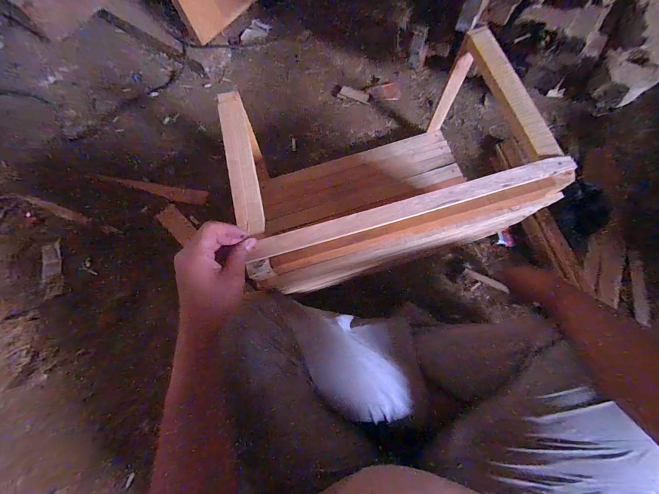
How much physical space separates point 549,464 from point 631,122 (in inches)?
28.37

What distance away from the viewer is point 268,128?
2.517ft

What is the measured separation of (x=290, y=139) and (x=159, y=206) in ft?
1.292

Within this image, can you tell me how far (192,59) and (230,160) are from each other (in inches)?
23.72

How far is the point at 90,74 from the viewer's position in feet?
2.495

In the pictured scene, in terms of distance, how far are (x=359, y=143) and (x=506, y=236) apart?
453mm

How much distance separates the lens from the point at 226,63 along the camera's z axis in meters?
0.836

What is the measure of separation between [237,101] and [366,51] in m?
0.565

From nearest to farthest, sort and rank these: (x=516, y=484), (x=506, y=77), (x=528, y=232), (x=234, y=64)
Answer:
(x=516, y=484)
(x=506, y=77)
(x=528, y=232)
(x=234, y=64)

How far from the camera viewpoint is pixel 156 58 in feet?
2.626

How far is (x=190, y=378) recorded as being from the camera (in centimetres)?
35.0

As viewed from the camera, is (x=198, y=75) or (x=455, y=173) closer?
(x=455, y=173)

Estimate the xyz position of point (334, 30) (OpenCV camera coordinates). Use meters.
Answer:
(0.016, -0.651, 0.835)

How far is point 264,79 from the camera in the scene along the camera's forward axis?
0.832 metres

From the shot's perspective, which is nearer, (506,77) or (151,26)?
(506,77)

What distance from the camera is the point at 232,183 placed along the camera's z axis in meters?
0.444

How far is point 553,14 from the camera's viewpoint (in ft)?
1.686

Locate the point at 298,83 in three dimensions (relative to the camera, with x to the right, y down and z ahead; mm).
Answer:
(-92, -482, 816)

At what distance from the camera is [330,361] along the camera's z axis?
45.5 cm

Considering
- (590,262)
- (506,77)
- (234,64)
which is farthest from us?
(234,64)

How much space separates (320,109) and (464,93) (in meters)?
0.402

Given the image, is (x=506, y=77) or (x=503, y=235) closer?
(x=506, y=77)

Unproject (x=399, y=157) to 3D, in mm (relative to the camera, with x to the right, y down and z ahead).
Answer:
(191, -245, 758)
